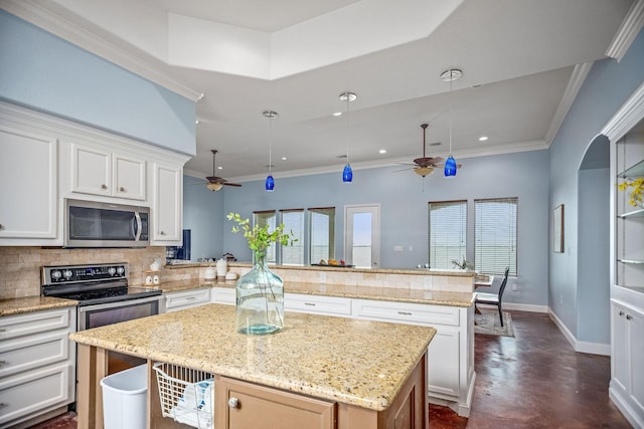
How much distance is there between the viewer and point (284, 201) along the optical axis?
8672mm

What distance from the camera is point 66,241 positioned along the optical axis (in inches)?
104

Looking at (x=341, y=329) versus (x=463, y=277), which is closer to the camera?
(x=341, y=329)

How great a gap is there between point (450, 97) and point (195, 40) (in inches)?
115

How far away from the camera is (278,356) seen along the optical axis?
4.14ft

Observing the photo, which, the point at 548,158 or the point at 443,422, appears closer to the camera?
the point at 443,422

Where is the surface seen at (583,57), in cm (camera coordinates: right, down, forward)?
(207, -124, 272)

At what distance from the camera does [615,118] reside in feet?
8.70

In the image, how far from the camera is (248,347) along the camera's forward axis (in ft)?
4.50

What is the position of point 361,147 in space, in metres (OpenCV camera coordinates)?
(0.75, -1.27, 6.48)

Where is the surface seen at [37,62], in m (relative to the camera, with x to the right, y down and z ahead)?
(-1.94, -1.03, 2.35)

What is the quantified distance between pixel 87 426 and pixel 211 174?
7884 mm

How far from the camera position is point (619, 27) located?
235cm

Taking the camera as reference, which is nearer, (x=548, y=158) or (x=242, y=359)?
(x=242, y=359)

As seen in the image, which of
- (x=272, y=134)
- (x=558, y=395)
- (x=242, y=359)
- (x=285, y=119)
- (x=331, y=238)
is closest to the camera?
(x=242, y=359)

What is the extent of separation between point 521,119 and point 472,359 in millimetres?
3689

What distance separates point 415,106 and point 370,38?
204cm

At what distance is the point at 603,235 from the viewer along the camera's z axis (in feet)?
12.9

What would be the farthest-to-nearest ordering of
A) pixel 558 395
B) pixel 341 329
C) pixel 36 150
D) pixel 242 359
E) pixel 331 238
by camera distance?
1. pixel 331 238
2. pixel 558 395
3. pixel 36 150
4. pixel 341 329
5. pixel 242 359

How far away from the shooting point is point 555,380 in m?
3.24

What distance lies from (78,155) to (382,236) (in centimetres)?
582

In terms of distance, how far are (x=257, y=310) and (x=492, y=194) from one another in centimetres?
609

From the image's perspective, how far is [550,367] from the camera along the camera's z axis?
3.56 meters
